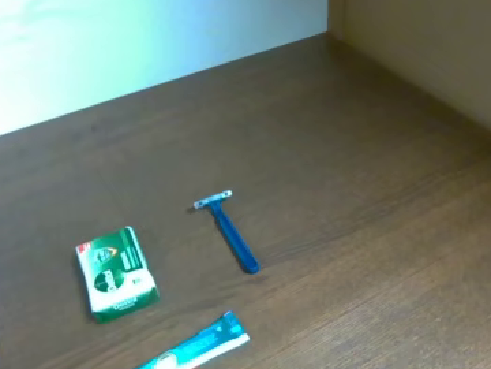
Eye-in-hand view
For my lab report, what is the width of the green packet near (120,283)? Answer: My estimate is 5.6 cm.
